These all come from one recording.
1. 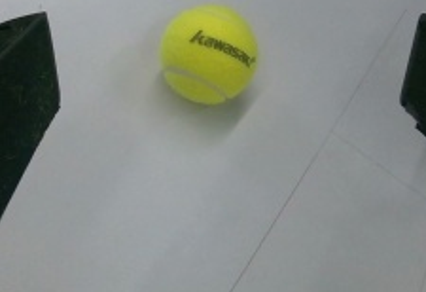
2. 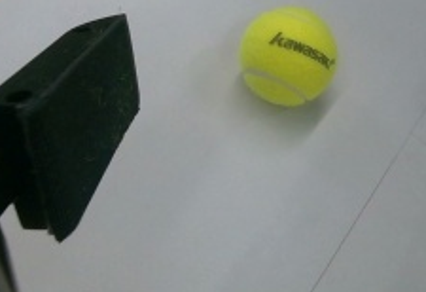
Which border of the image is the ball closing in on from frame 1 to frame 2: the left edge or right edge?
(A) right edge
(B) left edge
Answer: A
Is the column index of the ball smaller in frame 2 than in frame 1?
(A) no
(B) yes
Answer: A
